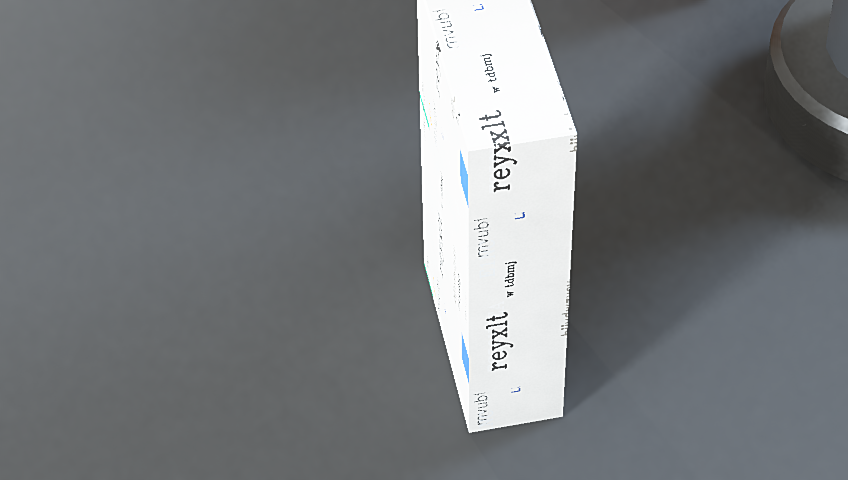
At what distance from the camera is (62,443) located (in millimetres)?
837

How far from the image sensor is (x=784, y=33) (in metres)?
0.931

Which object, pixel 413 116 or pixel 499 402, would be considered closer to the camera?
pixel 499 402

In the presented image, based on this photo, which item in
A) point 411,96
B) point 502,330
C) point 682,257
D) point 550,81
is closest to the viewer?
point 550,81

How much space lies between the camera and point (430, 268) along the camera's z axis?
0.874 m

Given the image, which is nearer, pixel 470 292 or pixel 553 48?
pixel 470 292

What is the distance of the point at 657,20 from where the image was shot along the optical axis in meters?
0.988

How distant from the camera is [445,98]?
0.750m

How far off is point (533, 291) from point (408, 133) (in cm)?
18.3

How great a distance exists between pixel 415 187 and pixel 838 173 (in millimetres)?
180

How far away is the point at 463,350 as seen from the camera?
2.665 ft

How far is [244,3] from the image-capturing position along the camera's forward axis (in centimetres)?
100.1

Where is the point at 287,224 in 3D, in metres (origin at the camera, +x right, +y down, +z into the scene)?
(-0.058, -0.007, 0.910)

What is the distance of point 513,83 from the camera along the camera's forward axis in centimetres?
73.7

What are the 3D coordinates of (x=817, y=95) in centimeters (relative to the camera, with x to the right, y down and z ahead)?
(16.5, -6.1, 90.5)

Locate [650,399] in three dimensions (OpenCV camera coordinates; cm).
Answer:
(8.9, 6.2, 84.6)

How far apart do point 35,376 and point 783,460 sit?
295mm

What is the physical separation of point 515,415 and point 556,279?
7.9 centimetres

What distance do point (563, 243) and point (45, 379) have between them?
22.8 cm

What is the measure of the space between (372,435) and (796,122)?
0.761ft

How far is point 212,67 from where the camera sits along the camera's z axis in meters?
0.973

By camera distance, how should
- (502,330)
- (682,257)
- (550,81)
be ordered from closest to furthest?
(550,81) → (502,330) → (682,257)

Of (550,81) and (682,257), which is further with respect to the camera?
(682,257)
